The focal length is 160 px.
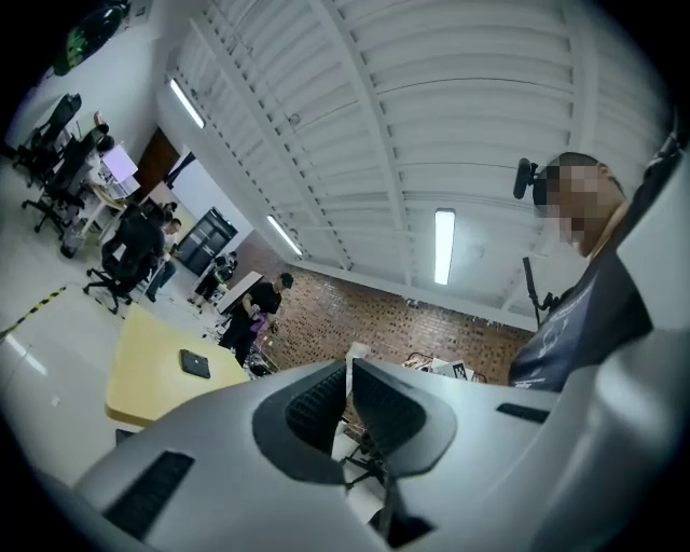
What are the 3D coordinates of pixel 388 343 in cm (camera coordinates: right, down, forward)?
(63.4, 103.3, 243.8)

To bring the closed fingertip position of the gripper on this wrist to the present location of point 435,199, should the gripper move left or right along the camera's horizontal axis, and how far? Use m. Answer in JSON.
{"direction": "right", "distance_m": 0.947}

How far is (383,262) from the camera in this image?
3094 millimetres

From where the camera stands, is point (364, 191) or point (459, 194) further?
point (364, 191)

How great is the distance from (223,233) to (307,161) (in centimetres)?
758.0

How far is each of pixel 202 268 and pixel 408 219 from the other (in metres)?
9.132

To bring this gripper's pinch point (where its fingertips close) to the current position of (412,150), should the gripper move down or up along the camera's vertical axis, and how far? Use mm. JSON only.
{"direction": "up", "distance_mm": 1282}

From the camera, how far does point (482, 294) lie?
224.6cm

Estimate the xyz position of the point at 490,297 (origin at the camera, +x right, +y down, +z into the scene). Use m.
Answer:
(2.318, 0.311, 2.178)

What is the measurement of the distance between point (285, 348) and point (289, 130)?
3686mm

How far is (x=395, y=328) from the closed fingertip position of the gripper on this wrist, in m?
2.661

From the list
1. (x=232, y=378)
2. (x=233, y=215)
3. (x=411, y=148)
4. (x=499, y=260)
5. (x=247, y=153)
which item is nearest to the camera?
(x=232, y=378)

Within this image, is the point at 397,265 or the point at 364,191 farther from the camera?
the point at 397,265

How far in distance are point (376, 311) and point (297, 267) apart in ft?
8.864

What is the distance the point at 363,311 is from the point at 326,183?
2.208 meters

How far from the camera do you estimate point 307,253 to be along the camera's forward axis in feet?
14.833

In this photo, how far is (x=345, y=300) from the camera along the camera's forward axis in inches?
127.86

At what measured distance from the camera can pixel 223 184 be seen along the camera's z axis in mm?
2823

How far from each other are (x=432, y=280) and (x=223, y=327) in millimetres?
4444

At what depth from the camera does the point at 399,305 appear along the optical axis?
9.011ft

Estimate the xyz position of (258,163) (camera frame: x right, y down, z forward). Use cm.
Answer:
(-161.5, -206.1, 235.2)

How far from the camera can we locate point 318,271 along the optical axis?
404.8 cm

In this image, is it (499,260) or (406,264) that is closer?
(499,260)

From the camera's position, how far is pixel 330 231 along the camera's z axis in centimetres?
301.4

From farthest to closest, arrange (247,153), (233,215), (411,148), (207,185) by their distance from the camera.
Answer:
(233,215)
(207,185)
(247,153)
(411,148)

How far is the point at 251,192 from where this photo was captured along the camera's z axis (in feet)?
9.597

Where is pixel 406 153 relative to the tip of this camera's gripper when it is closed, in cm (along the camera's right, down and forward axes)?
(56.6, -127.9, 121.6)
